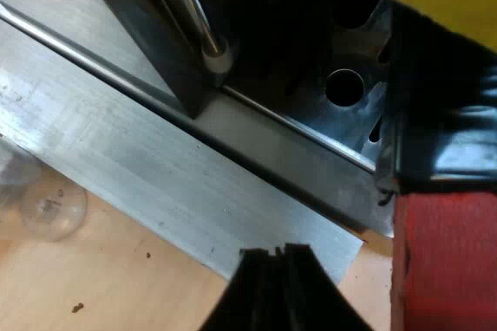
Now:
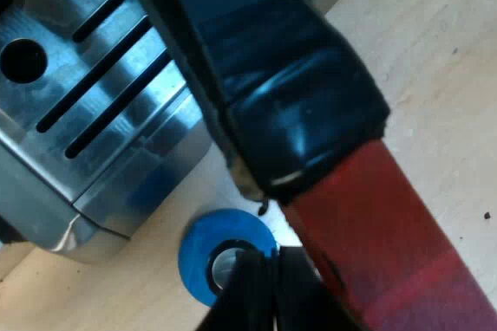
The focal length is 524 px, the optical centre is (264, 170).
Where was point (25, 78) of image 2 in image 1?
[348, 102]
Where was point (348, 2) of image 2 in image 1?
out of view
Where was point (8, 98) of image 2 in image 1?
[341, 119]
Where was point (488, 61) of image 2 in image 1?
out of view
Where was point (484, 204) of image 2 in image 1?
out of view
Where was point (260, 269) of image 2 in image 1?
on the gripper
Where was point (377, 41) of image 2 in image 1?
out of view
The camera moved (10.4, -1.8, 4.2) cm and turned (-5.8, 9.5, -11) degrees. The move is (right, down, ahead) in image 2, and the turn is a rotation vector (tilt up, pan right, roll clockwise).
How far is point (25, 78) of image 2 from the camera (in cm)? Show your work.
Same point in image 1: (348, 102)
Lens distortion: small
Without the rotation = (348, 102) rotated by (5.8, -9.5, 11) degrees = (278, 58)
Disparity in x = 278 - 25 = 253 px
Pixels from centre = 278 - 264 = 14 px
Depth = (focal length * move right - pixels from centre * move ahead) / disparity = (524 * 10.4 - 14 * 4.2) / 253 = (5449.6 - 58.8) / 253 = 5390.8 / 253 = 21.3 cm
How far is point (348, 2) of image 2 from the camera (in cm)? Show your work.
Same point in image 1: out of view, so can't triangulate
Depth ~ 29.8 cm
